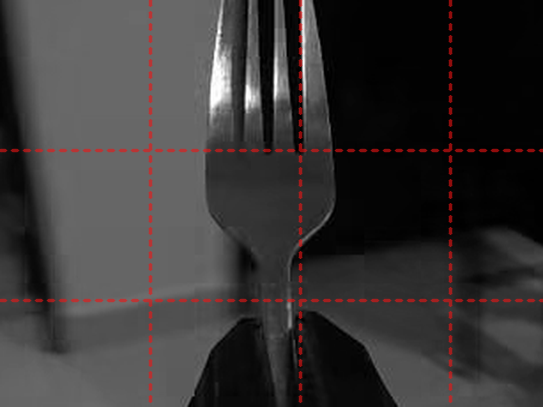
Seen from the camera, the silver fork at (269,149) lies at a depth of 4.7 inches.
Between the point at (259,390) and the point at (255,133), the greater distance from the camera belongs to the point at (255,133).
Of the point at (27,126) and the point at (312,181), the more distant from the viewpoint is the point at (27,126).
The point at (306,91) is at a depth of 4.9 inches.
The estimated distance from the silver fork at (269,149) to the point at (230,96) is 0.5 inches.
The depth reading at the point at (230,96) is 5.0 inches.
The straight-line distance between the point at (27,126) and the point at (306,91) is 36.8 inches.
